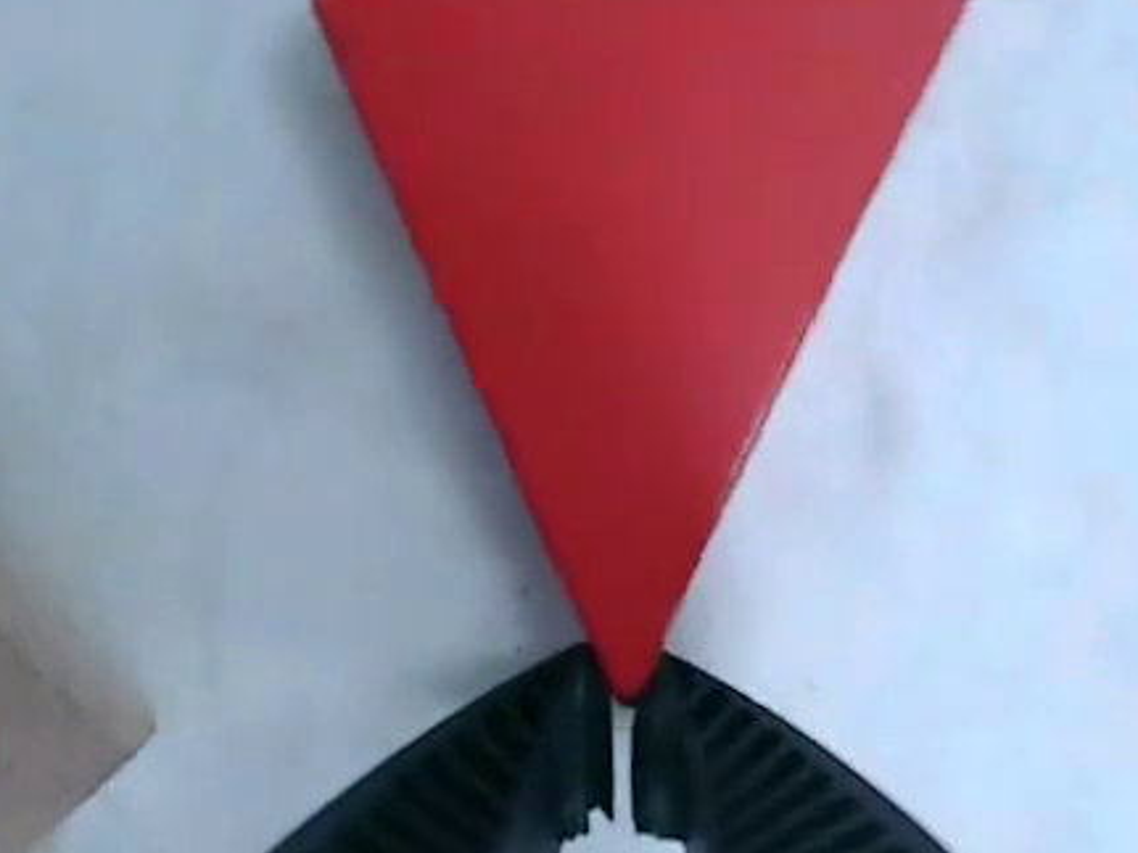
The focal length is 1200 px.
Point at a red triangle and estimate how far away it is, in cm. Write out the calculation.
Location: (635, 93)
Edge pixels: (336, 57), (825, 289)
Apparent size = √((825 - 336)² + (289 - 57)²) = 541 px
True size ≈ 4.6 cm
Depth = focal length · true size / apparent size = 1200 · 4.6 / 541 = 10.2 cm
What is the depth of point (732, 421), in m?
0.109
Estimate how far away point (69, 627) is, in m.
0.122
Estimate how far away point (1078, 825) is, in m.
0.128
